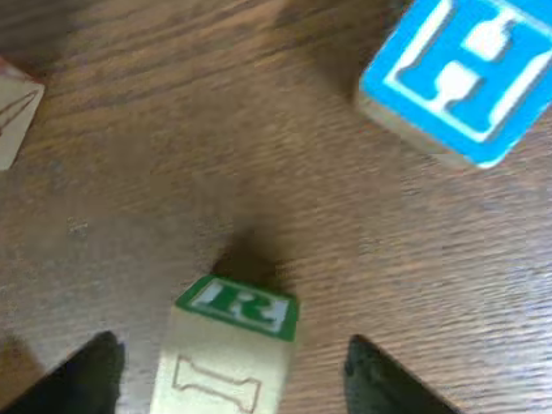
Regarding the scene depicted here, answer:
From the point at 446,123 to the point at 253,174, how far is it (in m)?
0.055

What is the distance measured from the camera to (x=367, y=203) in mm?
119

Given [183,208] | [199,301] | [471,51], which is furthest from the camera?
[183,208]

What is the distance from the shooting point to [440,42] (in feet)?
0.274

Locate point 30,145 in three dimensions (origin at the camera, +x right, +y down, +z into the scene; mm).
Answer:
(-81, -20, 132)

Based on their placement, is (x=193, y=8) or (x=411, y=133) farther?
(x=193, y=8)

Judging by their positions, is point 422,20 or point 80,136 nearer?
point 422,20

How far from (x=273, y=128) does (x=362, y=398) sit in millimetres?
71

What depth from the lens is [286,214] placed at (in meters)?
0.122

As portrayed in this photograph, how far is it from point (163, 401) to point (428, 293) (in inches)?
2.92

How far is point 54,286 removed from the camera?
5.35 inches

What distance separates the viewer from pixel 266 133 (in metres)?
0.120

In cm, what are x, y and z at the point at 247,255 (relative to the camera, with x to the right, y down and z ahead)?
(-0.9, 1.4, 12.5)

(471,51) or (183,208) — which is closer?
(471,51)

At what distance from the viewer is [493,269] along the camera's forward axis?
0.382 ft

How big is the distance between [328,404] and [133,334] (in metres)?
0.064

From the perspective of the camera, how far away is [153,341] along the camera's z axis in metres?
0.133

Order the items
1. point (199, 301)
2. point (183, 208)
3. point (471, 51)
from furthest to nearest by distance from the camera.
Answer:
1. point (183, 208)
2. point (199, 301)
3. point (471, 51)

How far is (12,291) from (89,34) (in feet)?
0.299

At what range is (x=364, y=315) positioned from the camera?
0.122 meters

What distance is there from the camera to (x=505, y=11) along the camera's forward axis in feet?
0.266

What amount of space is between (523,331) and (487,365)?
13mm

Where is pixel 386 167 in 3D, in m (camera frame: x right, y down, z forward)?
(0.029, -0.011, 0.117)
